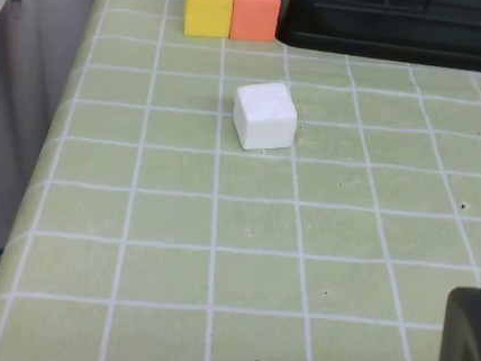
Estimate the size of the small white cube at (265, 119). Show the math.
Real span ≈ 4.4 cm
Edge pixels: (265, 83), (265, 149)
Span in pixels = 149 − 83 = 66 px
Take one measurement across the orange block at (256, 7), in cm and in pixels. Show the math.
Real span ≈ 3.6 cm
Edge pixels: (234, 7), (279, 9)
Span in pixels = √((279 − 234)² + (9 − 7)²) = 45 px
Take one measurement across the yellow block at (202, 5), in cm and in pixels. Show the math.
Real span ≈ 3.6 cm
Edge pixels: (186, 4), (232, 7)
Span in pixels = √((232 − 186)² + (7 − 4)²) = 46 px
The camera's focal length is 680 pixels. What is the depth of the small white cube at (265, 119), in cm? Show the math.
Distance from the camera = focal length × real span / span in pixels = 680 × 4.4 / 66 = 45.3 cm
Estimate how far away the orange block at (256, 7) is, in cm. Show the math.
Distance from the camera = focal length × real span / span in pixels = 680 × 3.6 / 45 = 54.4 cm
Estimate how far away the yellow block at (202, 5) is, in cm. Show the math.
Distance from the camera = focal length × real span / span in pixels = 680 × 3.6 / 46 = 53.2 cm
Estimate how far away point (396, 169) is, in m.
0.453
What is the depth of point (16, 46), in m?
0.830
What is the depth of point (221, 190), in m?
0.418
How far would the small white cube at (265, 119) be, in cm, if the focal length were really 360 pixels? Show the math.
Distance from the camera = focal length × real span / span in pixels = 360 × 4.4 / 66 = 24.0 cm
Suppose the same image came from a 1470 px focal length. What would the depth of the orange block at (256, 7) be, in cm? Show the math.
Distance from the camera = focal length × real span / span in pixels = 1470 × 3.6 / 45 = 117.6 cm
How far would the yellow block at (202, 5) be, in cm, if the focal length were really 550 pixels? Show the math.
Distance from the camera = focal length × real span / span in pixels = 550 × 3.6 / 46 = 43.0 cm
